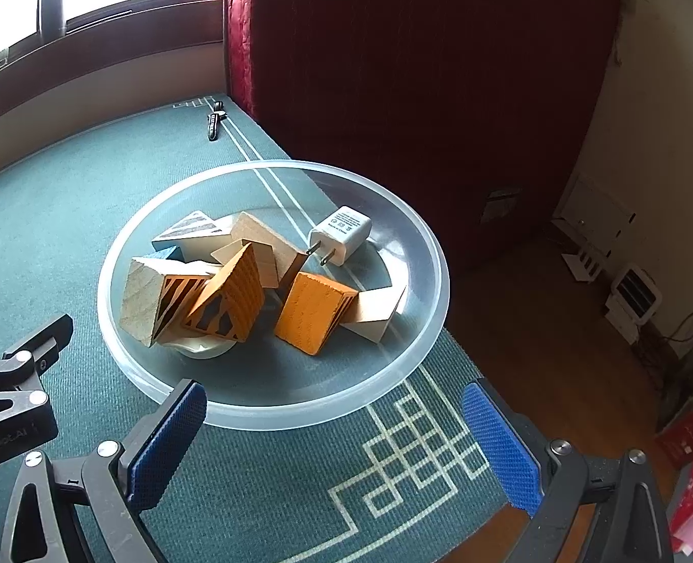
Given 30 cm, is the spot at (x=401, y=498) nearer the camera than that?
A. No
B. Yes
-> B. Yes
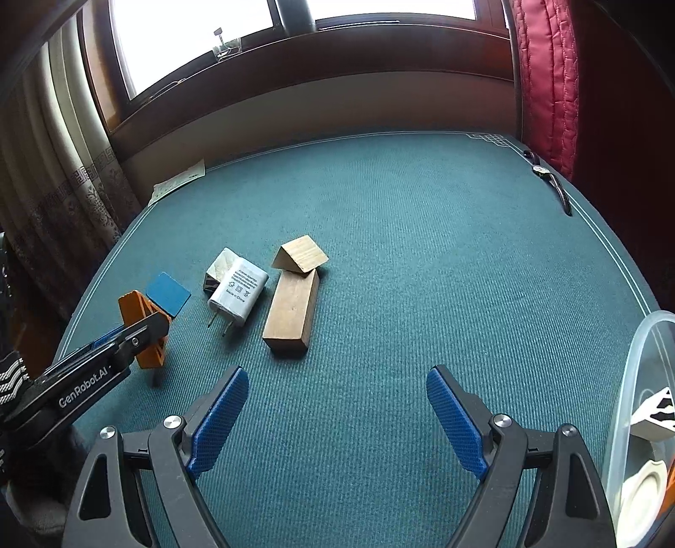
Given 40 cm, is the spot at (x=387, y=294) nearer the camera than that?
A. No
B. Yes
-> B. Yes
